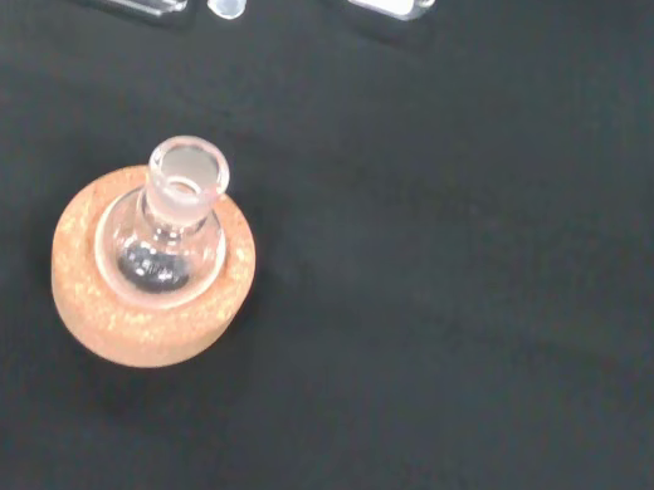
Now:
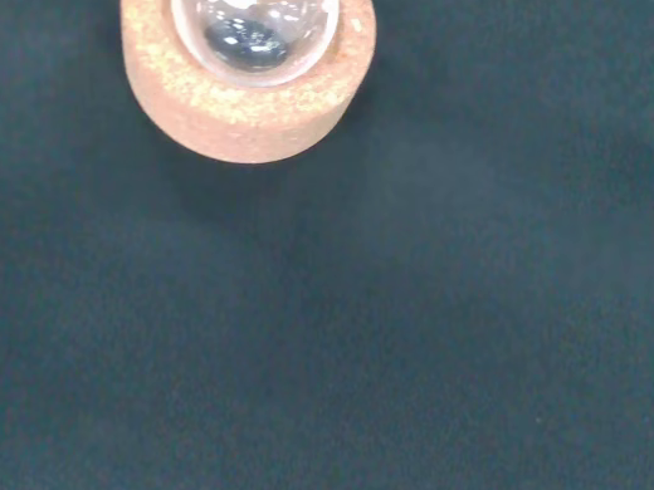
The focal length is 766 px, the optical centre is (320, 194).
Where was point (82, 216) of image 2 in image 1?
[15, 425]
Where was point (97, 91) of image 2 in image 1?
[28, 314]
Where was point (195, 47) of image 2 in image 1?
[112, 280]
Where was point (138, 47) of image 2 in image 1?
[66, 285]
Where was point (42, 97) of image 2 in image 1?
out of view
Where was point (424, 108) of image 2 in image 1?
[298, 308]
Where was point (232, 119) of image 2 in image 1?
[141, 339]
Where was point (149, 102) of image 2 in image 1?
[73, 326]
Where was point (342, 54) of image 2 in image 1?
[229, 279]
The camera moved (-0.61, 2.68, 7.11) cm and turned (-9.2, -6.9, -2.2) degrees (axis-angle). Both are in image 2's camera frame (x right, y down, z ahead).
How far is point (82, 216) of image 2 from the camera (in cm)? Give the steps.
In image 1: (15, 425)
Lens distortion: small
With the camera's turn undone = (15, 425) rotated by (9.2, 6.9, 2.2) degrees = (120, 280)
Parallax in y = 280 - 216 = 64 px
Pixels from centre = 280 - 194 = 86 px
Depth = (focal length × move down - pixels from centre × move ahead) / parallax = (766 × 2.68 - 86 × 7.11) / 64 = (2052.88 - 611.46) / 64 = 1441.42 / 64 = 22.5 cm
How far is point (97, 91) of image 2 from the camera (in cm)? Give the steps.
In image 1: (28, 314)
Lens distortion: small
With the camera's turn undone = (28, 314) rotated by (9.2, 6.9, 2.2) degrees = (130, 179)
Parallax in y = 179 - 91 = 88 px
Pixels from centre = 179 - 194 = -15 px
Depth = (focal length × move down - pixels from centre × move ahead) / parallax = (766 × 2.68 - (-15) × 7.11) / 88 = (2052.88 - (-106.65)) / 88 = 2159.53 / 88 = 24.5 cm
